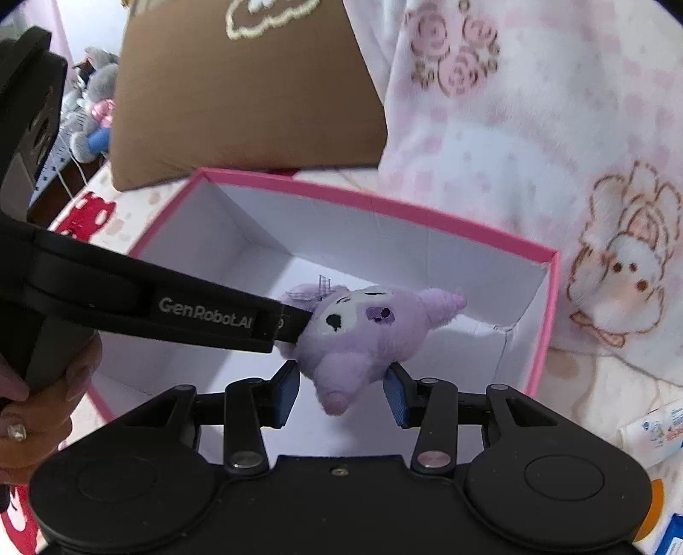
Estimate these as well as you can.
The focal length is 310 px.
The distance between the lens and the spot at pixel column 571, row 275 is 0.172 meters.
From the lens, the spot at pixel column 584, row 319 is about 0.187 meters away.
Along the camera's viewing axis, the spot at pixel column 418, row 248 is 0.197 meters out.
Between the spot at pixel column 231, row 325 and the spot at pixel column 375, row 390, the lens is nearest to the spot at pixel column 231, row 325.
